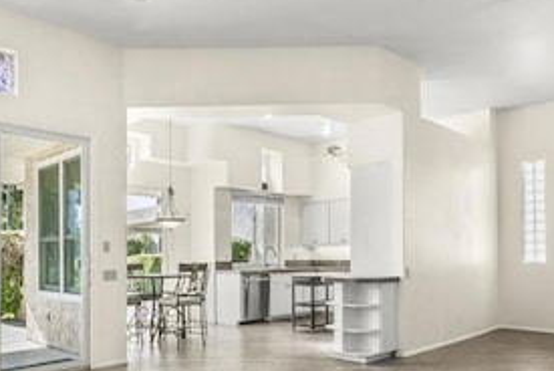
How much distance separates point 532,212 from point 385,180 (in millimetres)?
3522

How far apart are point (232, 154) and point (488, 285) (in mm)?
4909

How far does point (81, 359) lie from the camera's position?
19.0 ft

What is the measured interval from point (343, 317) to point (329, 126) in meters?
5.00

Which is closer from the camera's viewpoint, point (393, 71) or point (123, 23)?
point (123, 23)

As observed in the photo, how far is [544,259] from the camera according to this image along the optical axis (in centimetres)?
911

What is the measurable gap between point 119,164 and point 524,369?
4741 millimetres

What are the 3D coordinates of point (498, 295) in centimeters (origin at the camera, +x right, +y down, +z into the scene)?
(356, 180, 945)

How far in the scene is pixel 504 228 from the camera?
9509 millimetres

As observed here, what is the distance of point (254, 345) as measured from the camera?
757 centimetres

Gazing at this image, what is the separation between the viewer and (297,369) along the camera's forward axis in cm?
588

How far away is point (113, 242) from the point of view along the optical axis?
6189 mm

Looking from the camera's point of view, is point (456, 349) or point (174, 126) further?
point (174, 126)

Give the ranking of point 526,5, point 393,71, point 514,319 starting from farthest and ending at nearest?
point 514,319 > point 393,71 > point 526,5

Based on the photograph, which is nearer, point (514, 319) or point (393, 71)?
point (393, 71)

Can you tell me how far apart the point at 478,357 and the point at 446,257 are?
61.7 inches

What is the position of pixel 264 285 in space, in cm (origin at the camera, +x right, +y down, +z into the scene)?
(-23, 186, 1065)

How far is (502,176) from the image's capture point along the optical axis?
9.60m

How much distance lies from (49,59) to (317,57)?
2757 millimetres

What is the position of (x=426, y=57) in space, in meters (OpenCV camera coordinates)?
(1.70, -1.42, 7.11)

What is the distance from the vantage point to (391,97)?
6.83 metres

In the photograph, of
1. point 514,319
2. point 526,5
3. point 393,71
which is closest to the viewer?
point 526,5

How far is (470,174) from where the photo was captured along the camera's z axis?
8.71m
